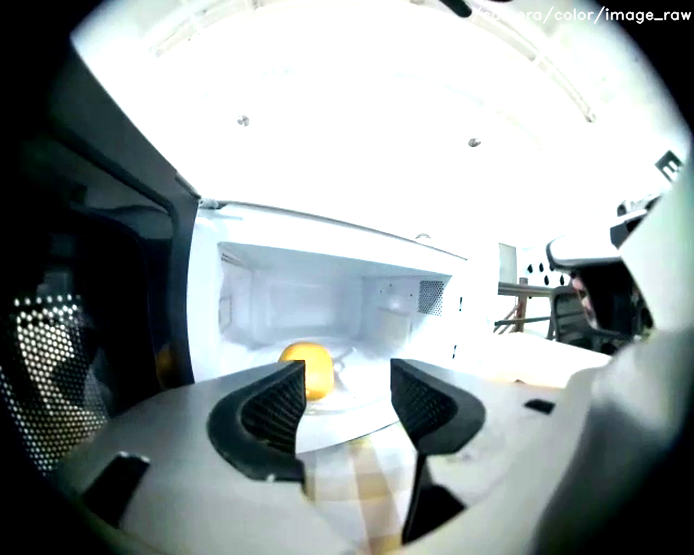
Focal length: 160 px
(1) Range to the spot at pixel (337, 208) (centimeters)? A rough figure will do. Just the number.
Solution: 511
